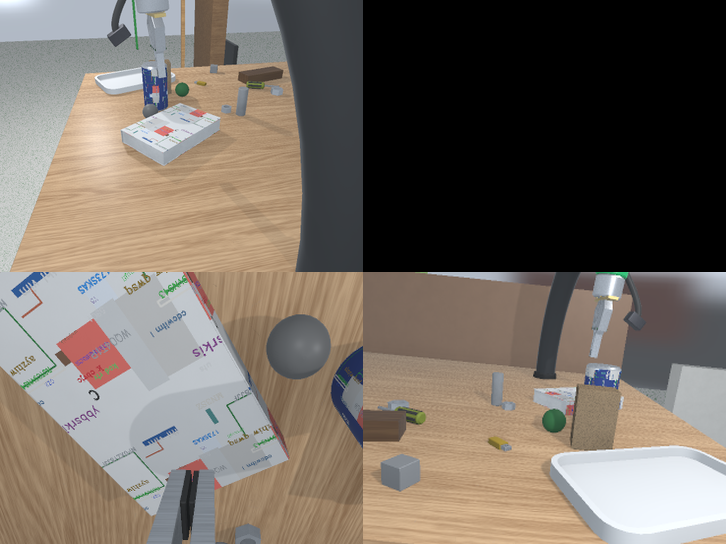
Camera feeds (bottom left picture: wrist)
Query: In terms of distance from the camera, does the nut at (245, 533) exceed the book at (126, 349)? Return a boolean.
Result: true
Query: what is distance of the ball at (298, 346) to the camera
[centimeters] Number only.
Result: 15.7
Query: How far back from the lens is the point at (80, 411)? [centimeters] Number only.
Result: 20.9
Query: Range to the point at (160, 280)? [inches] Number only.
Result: 6.3
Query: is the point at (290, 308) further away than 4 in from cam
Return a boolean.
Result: true
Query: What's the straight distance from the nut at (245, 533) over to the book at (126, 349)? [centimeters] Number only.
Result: 21.1
